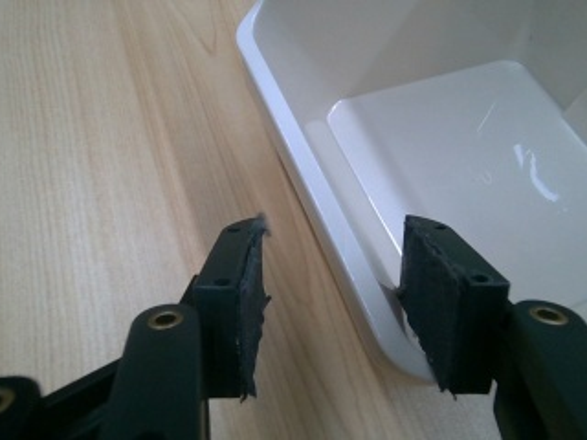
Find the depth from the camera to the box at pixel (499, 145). 19.6 centimetres
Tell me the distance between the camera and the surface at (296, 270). 15.7 centimetres
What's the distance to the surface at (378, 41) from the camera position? 18.5 centimetres
